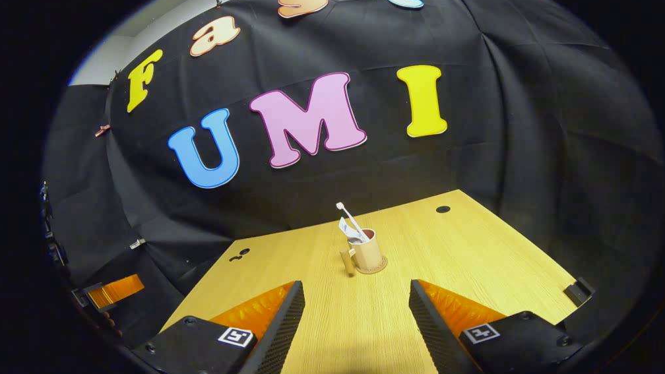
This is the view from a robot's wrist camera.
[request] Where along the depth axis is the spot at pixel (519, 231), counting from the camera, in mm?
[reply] 583
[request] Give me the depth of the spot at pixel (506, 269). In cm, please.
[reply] 32.1
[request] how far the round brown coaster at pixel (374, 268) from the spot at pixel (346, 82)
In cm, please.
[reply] 64.4
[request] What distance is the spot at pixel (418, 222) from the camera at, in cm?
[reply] 66.0
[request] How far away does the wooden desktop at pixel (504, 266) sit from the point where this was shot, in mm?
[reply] 332
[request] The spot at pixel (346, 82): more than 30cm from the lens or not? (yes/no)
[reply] yes
